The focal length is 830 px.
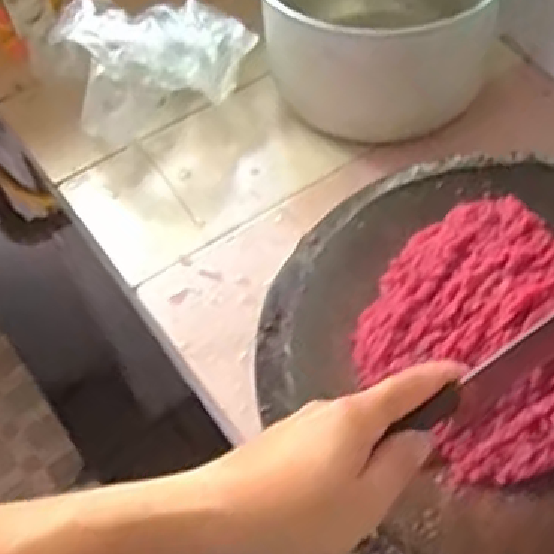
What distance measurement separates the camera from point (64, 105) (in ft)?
2.725

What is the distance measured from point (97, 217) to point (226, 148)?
5.83 inches

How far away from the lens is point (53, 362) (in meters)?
1.457

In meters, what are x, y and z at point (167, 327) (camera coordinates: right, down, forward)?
(-0.089, 0.042, 0.688)

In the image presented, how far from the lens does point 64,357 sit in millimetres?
1460

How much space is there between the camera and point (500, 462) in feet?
1.762

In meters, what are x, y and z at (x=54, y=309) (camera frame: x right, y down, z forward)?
(-0.366, 0.054, 1.381)

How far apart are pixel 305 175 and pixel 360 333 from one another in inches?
9.02

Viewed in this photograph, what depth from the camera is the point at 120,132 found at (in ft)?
2.638

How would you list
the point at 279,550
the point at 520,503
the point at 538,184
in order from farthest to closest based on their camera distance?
the point at 538,184 → the point at 520,503 → the point at 279,550

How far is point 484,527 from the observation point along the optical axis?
1.701 feet

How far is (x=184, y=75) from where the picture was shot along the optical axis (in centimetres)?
75.1

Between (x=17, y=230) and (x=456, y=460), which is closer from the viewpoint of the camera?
(x=456, y=460)

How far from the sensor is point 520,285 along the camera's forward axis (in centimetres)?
59.5

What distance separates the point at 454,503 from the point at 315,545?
0.164 metres

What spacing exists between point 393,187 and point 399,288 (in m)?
0.106

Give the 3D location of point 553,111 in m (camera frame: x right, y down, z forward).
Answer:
(0.270, -0.162, 0.806)

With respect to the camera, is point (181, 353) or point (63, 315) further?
point (63, 315)

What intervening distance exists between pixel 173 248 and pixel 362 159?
7.87 inches

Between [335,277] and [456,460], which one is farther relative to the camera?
[335,277]

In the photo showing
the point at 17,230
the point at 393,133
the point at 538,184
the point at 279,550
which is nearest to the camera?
the point at 279,550

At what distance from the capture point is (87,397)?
1.527 m

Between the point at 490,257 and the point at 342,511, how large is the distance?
0.283 metres
